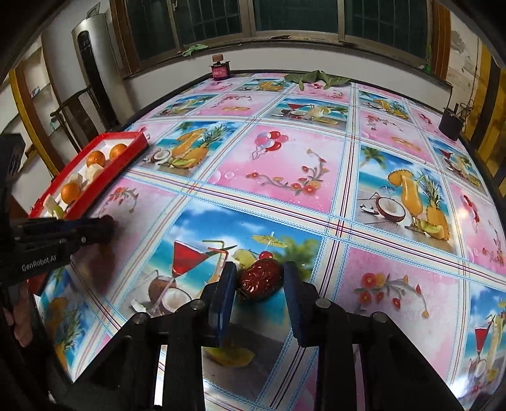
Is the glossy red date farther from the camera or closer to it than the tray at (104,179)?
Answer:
Closer
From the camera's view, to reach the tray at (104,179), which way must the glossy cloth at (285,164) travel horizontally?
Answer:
Left
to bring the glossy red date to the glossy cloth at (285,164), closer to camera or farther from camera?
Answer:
Farther
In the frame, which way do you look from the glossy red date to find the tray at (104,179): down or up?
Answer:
Up
